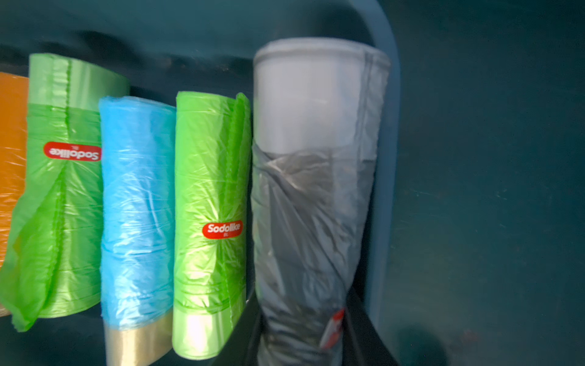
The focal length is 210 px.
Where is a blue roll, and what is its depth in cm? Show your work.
Position in the image: (139, 121)
Edge pixels: (137, 98), (140, 327)
Size in the image = √((140 − 137)² + (327 − 98)²) = 229 px
Physical size ≈ 12.2 cm
Distance = focal length × physical size / size in the image = 210 × 12.2 / 229 = 11.2 cm
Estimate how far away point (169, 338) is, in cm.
12.9
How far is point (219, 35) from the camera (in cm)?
12.7
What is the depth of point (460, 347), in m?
0.151
